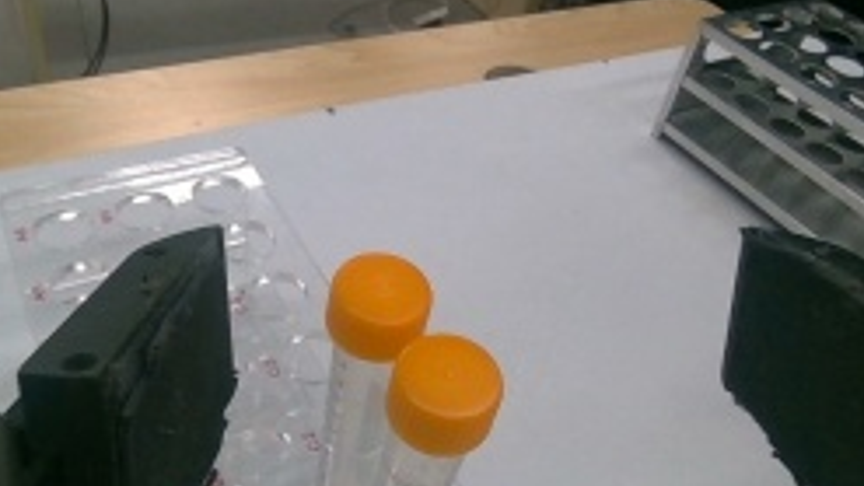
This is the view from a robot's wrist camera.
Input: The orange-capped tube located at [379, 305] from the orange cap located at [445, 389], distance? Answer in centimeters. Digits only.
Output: 2.3
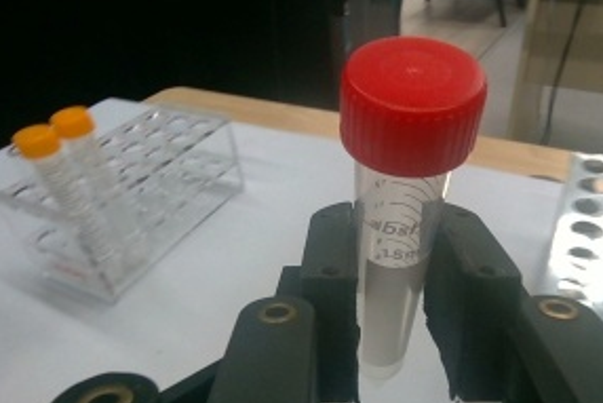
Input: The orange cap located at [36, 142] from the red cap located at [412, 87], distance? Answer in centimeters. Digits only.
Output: 26.4
